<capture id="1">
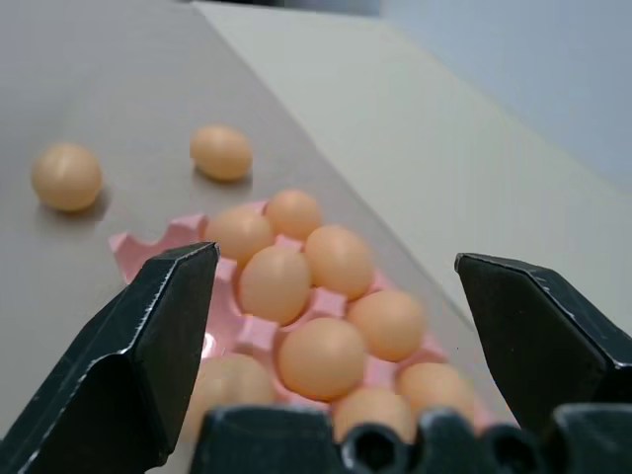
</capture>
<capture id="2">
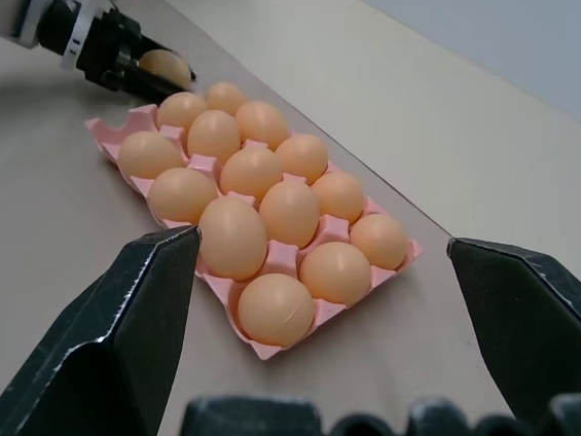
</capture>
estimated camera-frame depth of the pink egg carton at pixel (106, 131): 31.6cm
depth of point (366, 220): 26.6cm
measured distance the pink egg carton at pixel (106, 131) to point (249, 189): 13.3cm
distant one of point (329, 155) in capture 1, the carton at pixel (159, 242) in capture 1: point (329, 155) in capture 1
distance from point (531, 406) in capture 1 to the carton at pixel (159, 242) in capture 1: 21.1cm
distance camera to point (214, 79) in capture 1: 44.4cm
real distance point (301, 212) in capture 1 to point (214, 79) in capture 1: 26.9cm
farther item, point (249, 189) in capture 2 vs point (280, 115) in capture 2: point (280, 115) in capture 2
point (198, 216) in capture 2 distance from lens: 25.2cm
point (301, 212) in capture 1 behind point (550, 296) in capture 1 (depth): 18.9cm
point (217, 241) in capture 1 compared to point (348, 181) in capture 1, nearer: point (217, 241) in capture 1
